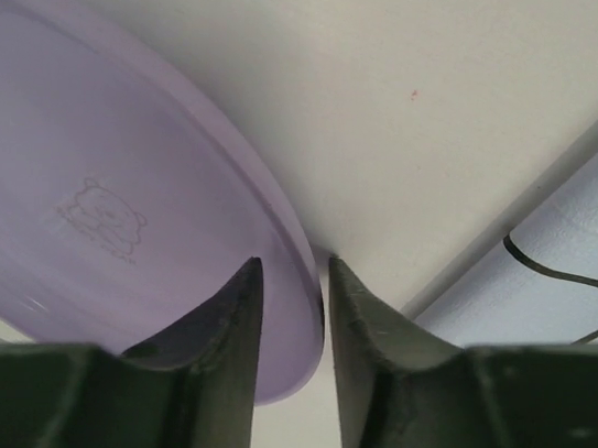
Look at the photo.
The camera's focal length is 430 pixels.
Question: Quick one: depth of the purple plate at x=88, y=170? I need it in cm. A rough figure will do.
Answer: Measured from the camera, the purple plate at x=88, y=170 is 15 cm away.

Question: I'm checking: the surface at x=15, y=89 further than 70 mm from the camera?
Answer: yes

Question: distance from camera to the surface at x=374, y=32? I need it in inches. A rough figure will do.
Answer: Measured from the camera, the surface at x=374, y=32 is 4 in away.

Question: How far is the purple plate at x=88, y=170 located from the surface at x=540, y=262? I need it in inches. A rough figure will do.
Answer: Measured point to point, the purple plate at x=88, y=170 and the surface at x=540, y=262 are 6 in apart.

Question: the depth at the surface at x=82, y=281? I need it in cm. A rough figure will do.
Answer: Relative to the camera, the surface at x=82, y=281 sits at a depth of 20 cm.

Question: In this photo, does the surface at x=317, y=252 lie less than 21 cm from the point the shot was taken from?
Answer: yes

